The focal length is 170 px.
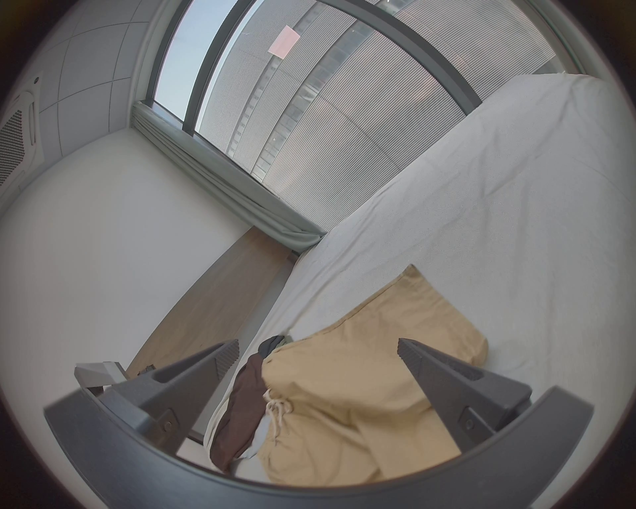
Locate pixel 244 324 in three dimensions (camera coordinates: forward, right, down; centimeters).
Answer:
(96.7, -44.4, 42.2)

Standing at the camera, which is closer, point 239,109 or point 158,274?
point 158,274

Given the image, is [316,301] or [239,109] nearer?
[316,301]

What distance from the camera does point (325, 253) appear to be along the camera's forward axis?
3.041ft

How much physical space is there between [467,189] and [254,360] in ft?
2.691

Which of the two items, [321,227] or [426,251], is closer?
[426,251]

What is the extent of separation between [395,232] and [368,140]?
0.757 m

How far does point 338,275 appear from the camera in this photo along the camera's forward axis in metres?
0.612

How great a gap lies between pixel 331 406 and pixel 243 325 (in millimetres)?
908

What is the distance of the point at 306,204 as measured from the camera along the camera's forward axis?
1266 millimetres

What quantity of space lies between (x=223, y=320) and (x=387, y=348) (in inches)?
37.76

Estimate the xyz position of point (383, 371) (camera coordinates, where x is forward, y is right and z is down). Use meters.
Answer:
(0.209, 0.095, 0.168)

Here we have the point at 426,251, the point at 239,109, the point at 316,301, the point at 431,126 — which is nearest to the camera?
the point at 426,251

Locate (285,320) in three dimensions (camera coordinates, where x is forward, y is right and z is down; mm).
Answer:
(699, -132, 278)

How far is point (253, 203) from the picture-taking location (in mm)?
1227

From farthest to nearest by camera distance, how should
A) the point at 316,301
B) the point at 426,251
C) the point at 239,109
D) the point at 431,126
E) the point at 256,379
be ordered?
the point at 239,109
the point at 431,126
the point at 316,301
the point at 256,379
the point at 426,251

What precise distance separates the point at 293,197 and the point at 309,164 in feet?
0.911

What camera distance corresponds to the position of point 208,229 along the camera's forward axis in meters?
1.169

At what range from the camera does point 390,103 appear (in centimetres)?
73.5

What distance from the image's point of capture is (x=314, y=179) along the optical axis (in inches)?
44.89

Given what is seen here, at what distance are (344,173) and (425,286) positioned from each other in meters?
0.992

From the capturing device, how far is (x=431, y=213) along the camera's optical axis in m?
0.387

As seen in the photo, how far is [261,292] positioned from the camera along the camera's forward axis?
44.87 inches
